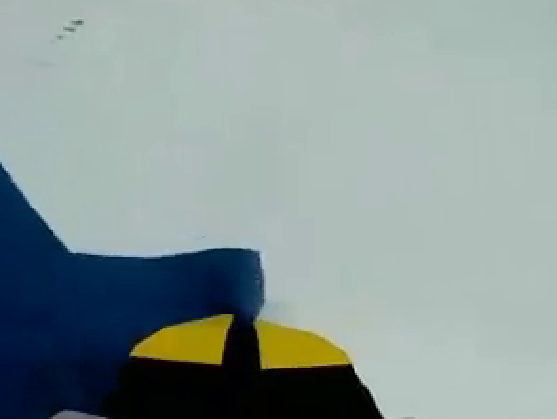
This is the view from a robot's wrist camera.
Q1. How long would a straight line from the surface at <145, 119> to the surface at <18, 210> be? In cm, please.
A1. 8.3 centimetres

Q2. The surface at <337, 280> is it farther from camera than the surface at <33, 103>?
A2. no

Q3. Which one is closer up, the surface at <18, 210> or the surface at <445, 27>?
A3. the surface at <18, 210>

